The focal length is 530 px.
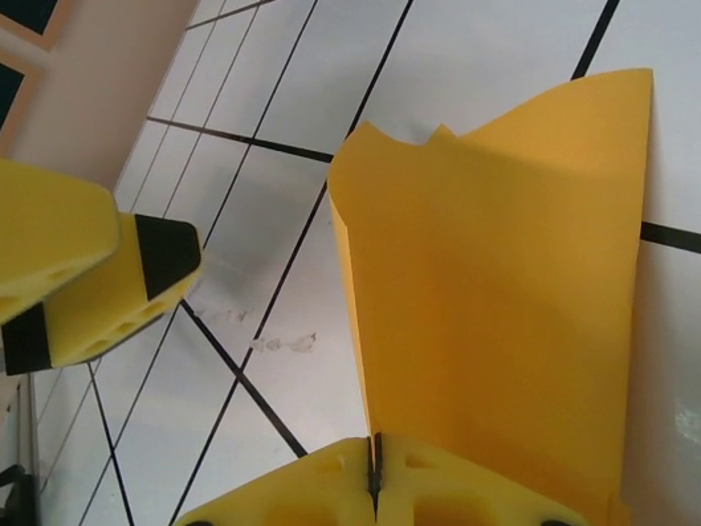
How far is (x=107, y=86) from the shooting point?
1.832ft

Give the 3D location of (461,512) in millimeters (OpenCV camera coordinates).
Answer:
(15, 33, 69)

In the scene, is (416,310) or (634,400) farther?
(416,310)

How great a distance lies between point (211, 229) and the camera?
1.004 ft

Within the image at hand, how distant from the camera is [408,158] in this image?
0.536ft

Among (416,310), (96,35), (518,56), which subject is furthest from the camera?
(96,35)

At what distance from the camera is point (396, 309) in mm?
126

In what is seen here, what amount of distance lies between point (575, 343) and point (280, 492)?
0.235ft

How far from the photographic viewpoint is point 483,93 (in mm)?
165

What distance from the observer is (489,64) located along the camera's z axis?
168 millimetres

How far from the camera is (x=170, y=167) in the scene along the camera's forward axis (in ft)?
1.372

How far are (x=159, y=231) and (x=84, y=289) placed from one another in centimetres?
3.1

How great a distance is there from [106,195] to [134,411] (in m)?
0.225

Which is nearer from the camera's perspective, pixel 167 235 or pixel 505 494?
pixel 505 494

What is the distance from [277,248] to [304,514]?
0.571 ft

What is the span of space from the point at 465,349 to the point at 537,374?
1.9cm

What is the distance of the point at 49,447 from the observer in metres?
0.425

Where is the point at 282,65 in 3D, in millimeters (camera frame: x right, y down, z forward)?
(-39, -115, 307)

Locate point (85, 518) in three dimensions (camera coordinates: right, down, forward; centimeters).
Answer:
(-15.7, 15.2, 30.9)

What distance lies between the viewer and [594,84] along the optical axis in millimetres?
129

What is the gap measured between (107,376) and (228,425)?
0.621 ft

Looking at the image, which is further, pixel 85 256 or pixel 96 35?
pixel 96 35

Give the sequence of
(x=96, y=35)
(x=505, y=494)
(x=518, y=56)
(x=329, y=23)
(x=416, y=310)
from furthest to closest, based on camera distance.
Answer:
(x=96, y=35)
(x=329, y=23)
(x=518, y=56)
(x=416, y=310)
(x=505, y=494)
